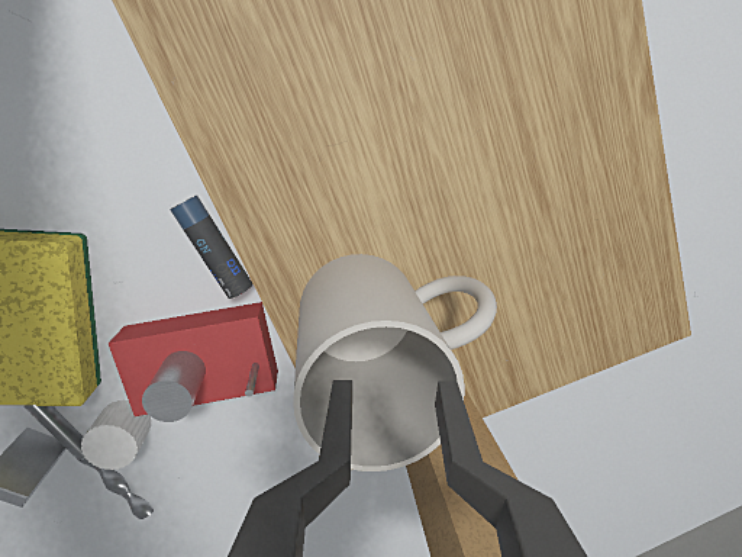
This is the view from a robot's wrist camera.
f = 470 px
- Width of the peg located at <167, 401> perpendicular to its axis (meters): 0.027 m
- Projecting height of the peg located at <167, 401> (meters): 0.036 m
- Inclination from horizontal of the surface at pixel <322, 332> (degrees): 90°
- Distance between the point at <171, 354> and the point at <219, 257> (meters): 0.067 m
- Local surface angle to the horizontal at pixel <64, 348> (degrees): 0°
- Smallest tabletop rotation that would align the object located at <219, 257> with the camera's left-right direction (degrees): 64°
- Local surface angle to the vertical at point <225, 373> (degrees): 90°
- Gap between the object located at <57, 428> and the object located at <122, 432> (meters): 0.011 m
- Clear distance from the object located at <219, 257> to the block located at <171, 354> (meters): 0.010 m
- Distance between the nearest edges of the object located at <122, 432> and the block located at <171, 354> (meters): 0.010 m
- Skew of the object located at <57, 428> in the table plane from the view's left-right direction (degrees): 61°
